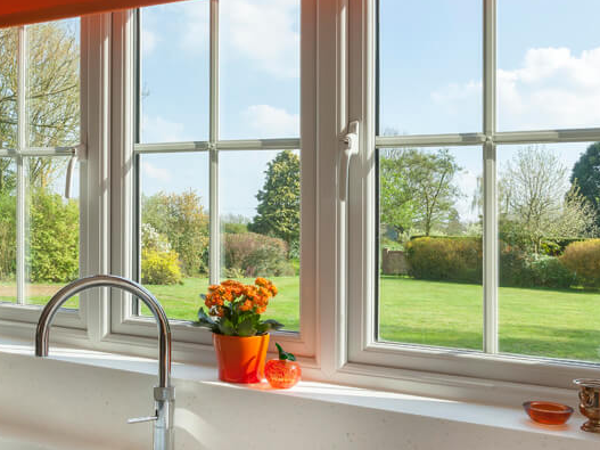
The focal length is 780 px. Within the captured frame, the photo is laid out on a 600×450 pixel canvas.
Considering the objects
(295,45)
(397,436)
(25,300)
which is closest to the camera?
(397,436)

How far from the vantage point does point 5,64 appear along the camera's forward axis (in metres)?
2.26

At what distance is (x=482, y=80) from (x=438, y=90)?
0.09 metres

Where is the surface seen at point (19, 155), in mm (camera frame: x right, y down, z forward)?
(-822, -203, 2228)

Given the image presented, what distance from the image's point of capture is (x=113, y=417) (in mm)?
1832

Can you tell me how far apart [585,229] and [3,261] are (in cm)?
162

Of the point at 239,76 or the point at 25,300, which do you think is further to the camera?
the point at 25,300

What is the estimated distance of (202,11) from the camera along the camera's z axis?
6.38 feet

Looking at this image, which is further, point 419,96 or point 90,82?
point 90,82

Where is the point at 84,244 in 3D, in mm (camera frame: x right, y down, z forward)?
(-590, 53, 2110)

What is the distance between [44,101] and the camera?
219 centimetres

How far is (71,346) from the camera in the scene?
7.02 feet

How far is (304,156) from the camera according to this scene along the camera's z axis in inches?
70.0

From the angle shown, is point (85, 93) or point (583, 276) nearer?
point (583, 276)

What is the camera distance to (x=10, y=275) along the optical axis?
2.27 meters

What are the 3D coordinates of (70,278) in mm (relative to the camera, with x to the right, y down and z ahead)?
(-652, 151, 2184)

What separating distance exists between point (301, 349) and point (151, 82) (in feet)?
2.63

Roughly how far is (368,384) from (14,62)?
1.39 metres

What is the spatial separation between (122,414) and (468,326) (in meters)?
0.81

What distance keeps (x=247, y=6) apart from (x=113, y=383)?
958mm

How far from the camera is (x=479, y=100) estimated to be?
5.31 ft

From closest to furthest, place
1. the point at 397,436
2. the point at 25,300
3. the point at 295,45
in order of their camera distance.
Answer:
the point at 397,436, the point at 295,45, the point at 25,300

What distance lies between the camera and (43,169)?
7.19 ft
